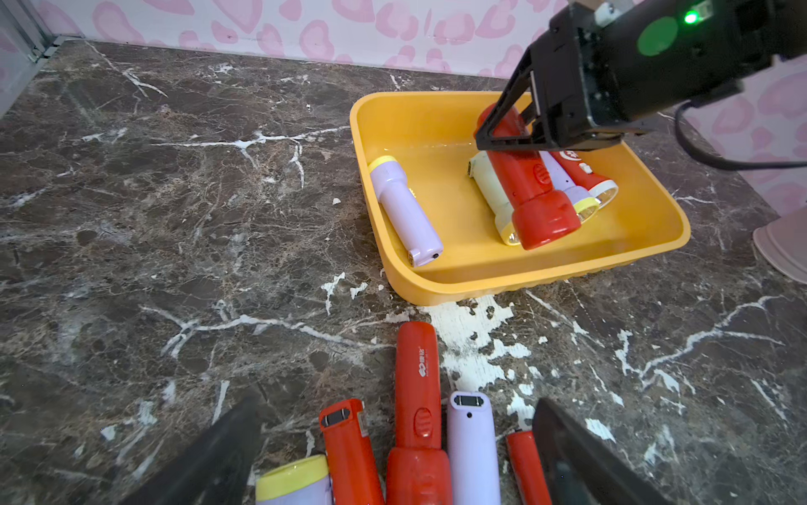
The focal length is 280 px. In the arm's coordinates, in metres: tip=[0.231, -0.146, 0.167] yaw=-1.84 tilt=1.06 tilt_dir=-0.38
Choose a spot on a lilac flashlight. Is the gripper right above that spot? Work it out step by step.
Lilac flashlight: pixel (416, 232)
Going straight down, the gripper lands at: (362, 431)
Offset right in the image ≈ 0.045 m
Offset up in the image ≈ 0.166 m
Image right, in the arm's axes = (cos(yaw), sin(yaw)) = (cos(-1.84), sin(-1.84)) = (-0.266, -0.964)
Image up, in the arm's axes = (-sin(yaw), cos(yaw)) = (0.964, -0.266)
Move = offset right · image right + offset up · image up = 0.045 · (-0.266, -0.964) + 0.166 · (0.964, -0.266) = (0.148, -0.088) m
Goal = tip + move = (0.231, -0.146) + (0.148, -0.088) = (0.379, -0.234) m
Length of the move = √(0.148² + (-0.088)²) = 0.172 m
Lined up (within 0.02 m)? 0.172 ≥ 0.02, so no
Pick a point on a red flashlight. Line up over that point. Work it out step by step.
Red flashlight: pixel (544, 216)
Going straight down, the gripper lands at: (362, 431)
Offset right in the image ≈ 0.124 m
Offset up in the image ≈ 0.130 m
Image right, in the arm's axes = (cos(yaw), sin(yaw)) = (cos(-1.84), sin(-1.84)) = (-0.266, -0.964)
Image up, in the arm's axes = (-sin(yaw), cos(yaw)) = (0.964, -0.266)
Move = offset right · image right + offset up · image up = 0.124 · (-0.266, -0.964) + 0.130 · (0.964, -0.266) = (0.092, -0.154) m
Goal = tip + move = (0.231, -0.146) + (0.092, -0.154) = (0.323, -0.300) m
Length of the move = √(0.092² + (-0.154)²) = 0.179 m
Lined up before the move (within 0.02 m)? 0.179 ≥ 0.02, so no
